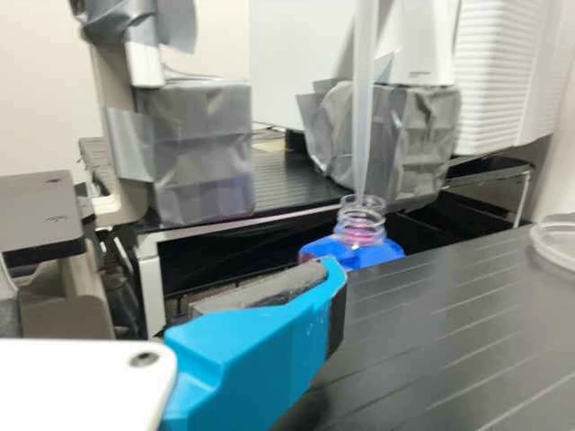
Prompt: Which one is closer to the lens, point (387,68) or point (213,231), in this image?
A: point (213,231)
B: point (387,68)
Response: A: point (213,231)

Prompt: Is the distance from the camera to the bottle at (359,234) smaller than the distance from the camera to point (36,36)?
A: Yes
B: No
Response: A: Yes

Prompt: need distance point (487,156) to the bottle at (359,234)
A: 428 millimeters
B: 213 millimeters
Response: A: 428 millimeters

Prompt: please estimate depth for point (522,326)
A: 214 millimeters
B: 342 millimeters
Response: A: 214 millimeters

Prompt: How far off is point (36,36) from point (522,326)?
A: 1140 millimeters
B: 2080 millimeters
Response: A: 1140 millimeters

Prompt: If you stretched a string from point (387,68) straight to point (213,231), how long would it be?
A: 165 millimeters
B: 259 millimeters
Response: B: 259 millimeters

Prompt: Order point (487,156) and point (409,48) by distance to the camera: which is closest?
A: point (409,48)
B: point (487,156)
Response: A: point (409,48)

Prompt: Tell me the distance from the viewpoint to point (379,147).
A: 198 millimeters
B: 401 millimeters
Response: B: 401 millimeters

